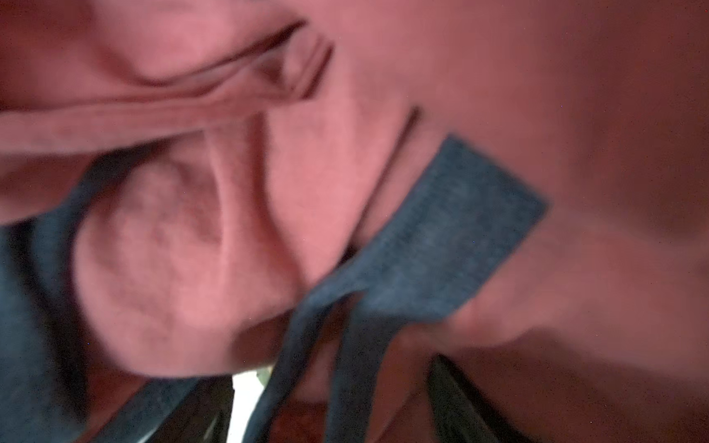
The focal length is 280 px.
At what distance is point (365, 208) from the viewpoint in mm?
71

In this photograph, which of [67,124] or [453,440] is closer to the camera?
[67,124]

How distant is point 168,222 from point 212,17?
4.7cm

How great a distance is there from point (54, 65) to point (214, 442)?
0.311ft

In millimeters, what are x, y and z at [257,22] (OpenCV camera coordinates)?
(-20, -37, 53)

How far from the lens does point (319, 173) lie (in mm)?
68

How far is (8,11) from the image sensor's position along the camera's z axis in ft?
0.14

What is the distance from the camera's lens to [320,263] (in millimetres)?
75

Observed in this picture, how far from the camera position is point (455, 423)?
7.9cm

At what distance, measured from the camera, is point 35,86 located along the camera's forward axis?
1.82 inches

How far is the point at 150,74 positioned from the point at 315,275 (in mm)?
57

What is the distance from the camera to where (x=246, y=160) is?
0.07 meters

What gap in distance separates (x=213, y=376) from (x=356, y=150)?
7.3cm

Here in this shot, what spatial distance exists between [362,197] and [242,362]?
2.34 inches

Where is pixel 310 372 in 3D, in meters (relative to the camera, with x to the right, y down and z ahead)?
(-0.015, 0.046, 0.090)

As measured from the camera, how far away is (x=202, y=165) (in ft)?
0.23

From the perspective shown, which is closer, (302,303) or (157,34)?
(157,34)

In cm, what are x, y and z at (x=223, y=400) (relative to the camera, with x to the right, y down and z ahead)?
(-4.0, 5.1, 8.2)

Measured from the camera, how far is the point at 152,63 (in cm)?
5.2

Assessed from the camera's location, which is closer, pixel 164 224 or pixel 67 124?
pixel 67 124

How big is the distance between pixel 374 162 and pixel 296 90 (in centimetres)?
2.3
